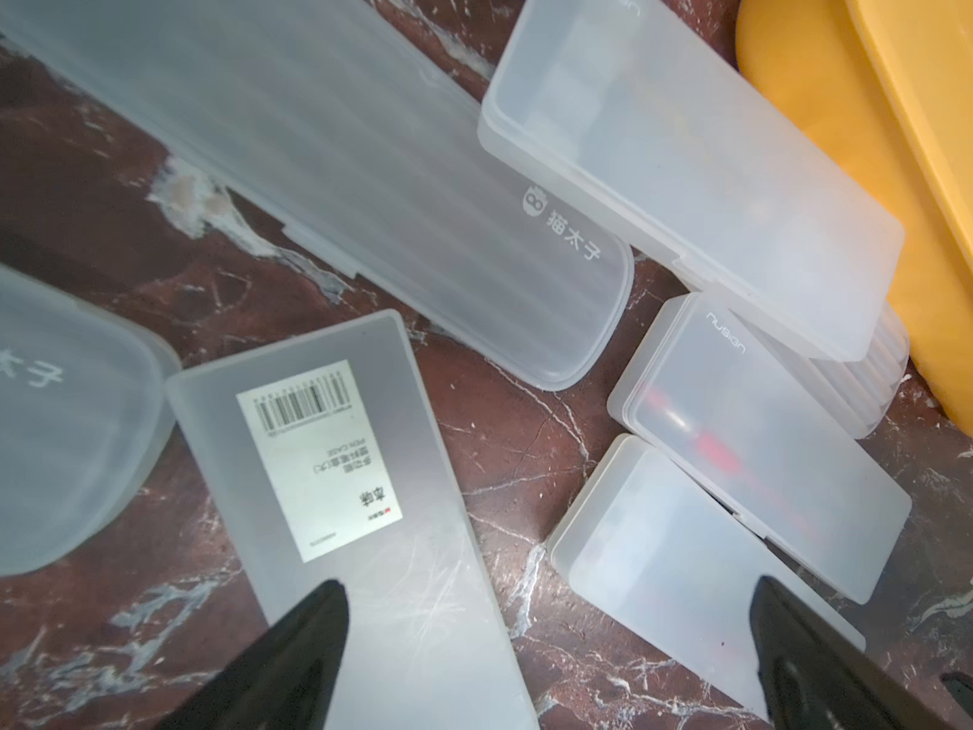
Q: Which way could the white barcode sticker at (343, 505) slide in the image and risk hitting the owl logo at (536, 202), right or left?
A: right
Q: If x-coordinates increased from the right edge toward the left edge, would the white barcode sticker at (343, 505) have a lower x-coordinate than the owl logo at (536, 202)?
A: no
